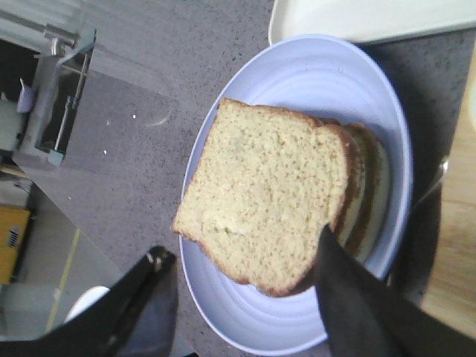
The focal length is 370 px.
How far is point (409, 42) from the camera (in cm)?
23.7
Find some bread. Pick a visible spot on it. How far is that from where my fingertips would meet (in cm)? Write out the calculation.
Where the fingertips would meet: at (245, 270), depth ≈ 11.7 cm
Bread: at (268, 201), depth ≈ 22.3 cm
Ahead = object depth - fingertip depth = 22.3 - 11.7 = 10.6 cm
Right of the fingertips ≈ 1.7 cm
Down from the fingertips ≈ -1.3 cm
Straight-line distance = √(ahead² + right² + down²) = √(10.6² + 1.7² + (-1.3)²) = 10.8 cm
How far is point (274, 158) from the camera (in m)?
0.228
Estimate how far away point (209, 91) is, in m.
0.427
